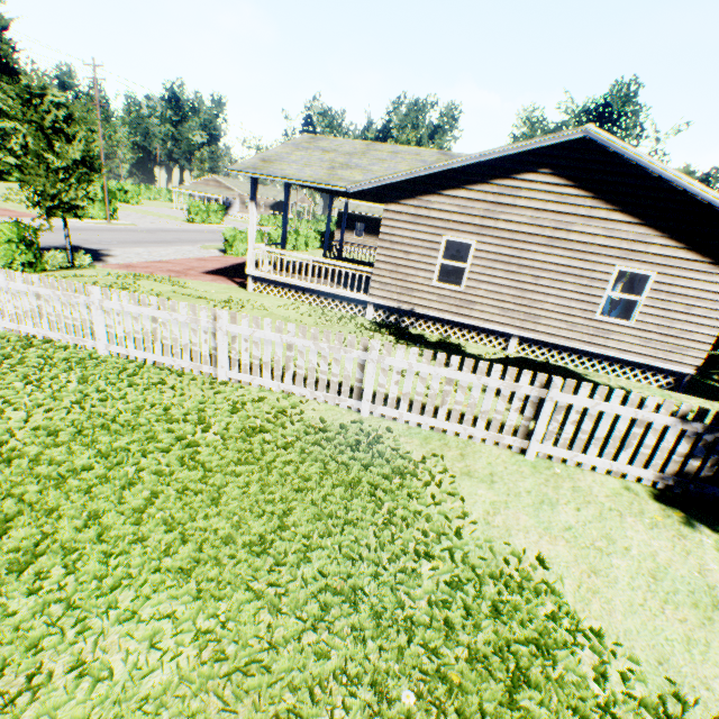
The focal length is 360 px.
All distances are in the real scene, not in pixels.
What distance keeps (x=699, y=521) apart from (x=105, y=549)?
6388 millimetres

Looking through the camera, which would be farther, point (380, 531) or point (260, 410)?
point (260, 410)

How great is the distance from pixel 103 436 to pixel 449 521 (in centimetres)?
403

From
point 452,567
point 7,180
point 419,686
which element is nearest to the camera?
point 419,686

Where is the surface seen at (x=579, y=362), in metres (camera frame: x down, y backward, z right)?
(0.10, -12.31, 7.52)

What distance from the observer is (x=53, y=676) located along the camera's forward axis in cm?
215

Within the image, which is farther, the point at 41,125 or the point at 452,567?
the point at 41,125

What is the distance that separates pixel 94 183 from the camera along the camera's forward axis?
14.1 meters

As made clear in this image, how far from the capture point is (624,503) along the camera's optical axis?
4.48 meters

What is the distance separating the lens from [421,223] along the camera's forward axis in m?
11.6

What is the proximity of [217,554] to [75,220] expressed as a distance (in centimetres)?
3759

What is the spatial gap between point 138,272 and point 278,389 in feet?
47.6

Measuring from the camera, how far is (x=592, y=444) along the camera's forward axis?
16.0ft

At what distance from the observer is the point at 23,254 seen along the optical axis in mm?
13680

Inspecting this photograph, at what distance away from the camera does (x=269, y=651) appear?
2.38 m

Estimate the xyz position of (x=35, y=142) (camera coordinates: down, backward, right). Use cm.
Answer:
(-785, -1298, -1171)

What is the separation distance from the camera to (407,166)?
13297 millimetres

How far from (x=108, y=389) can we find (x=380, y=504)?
457 centimetres

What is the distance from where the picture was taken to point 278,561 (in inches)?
116

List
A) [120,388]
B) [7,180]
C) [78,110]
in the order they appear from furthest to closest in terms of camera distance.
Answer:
[7,180], [78,110], [120,388]

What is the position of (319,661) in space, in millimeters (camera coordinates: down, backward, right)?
(1986, -2367, -263)

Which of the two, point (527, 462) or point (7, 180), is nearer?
point (527, 462)

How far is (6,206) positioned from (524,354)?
4464cm
